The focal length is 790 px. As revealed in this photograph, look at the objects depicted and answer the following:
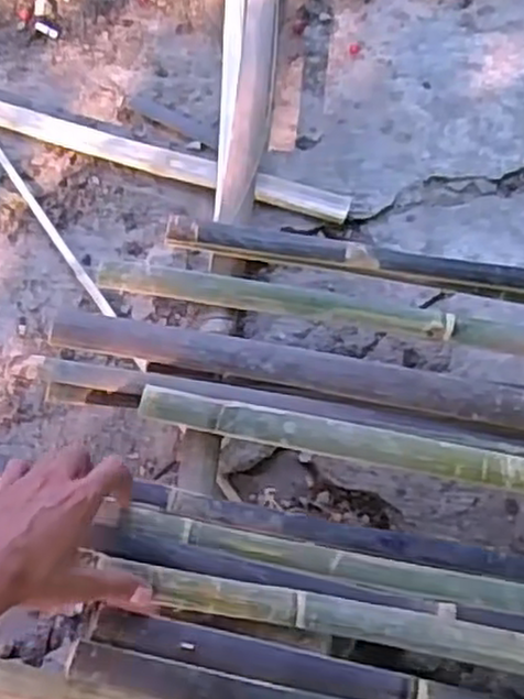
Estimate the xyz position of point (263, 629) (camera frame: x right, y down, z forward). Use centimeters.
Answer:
(0.1, 21.4, 60.0)

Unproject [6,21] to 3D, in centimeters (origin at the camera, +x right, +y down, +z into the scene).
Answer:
(-35.7, -45.7, 109.9)

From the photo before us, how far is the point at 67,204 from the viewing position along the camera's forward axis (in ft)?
3.04

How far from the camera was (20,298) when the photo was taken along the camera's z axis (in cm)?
84.8

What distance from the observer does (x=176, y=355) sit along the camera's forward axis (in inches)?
27.05

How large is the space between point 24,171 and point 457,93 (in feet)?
1.78

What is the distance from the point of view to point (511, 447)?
0.67 meters

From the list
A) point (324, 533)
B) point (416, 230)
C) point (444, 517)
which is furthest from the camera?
point (416, 230)

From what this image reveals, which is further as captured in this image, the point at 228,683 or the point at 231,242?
the point at 231,242

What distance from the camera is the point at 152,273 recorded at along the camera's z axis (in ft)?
2.41

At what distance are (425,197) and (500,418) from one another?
0.34m

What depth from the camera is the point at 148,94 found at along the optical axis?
1.02 m

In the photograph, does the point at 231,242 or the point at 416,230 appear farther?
the point at 416,230

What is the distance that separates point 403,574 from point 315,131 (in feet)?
1.88

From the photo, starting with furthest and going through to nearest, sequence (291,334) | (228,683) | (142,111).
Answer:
(142,111), (291,334), (228,683)

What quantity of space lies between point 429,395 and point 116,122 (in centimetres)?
56.3

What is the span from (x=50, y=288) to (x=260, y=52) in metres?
0.36

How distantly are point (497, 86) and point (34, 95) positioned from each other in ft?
1.93

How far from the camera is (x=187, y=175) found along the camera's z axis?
0.94 m

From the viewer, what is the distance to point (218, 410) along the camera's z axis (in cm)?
65.2

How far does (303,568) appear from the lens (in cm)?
60.1

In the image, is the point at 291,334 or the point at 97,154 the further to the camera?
the point at 97,154

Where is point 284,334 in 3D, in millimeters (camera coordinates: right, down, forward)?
(23, -16, 824)
